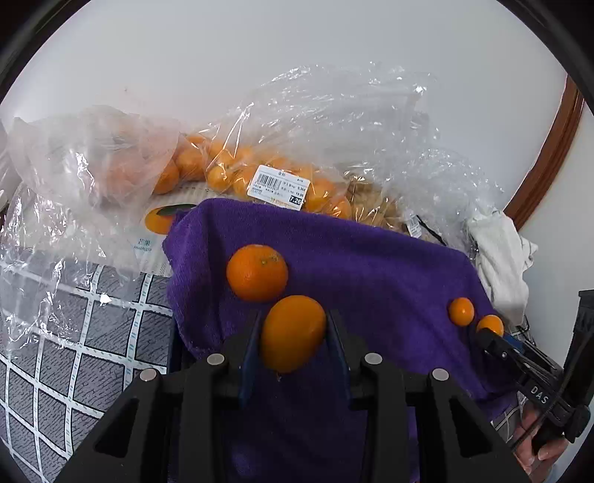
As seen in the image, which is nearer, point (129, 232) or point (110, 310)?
point (110, 310)

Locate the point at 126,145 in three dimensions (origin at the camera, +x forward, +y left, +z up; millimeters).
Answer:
(145, 150, 101)

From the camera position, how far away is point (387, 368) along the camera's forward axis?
69mm

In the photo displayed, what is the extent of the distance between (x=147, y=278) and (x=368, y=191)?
25.3 cm

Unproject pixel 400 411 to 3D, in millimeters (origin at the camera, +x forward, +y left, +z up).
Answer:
(49, -31, -45)

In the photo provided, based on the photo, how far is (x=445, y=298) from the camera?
0.23 meters

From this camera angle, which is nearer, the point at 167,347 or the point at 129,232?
the point at 167,347

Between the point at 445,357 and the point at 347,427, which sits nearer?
the point at 347,427

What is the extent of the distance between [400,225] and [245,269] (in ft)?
0.65

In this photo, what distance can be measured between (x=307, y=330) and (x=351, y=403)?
44 millimetres

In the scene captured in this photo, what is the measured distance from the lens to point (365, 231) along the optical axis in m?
0.20

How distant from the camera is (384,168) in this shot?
0.27 meters

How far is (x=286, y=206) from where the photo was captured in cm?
22.6

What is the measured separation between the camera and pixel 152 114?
8.68 inches

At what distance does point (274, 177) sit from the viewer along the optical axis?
224 mm

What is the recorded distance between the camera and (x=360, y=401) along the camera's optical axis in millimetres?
63

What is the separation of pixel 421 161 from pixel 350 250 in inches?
7.66
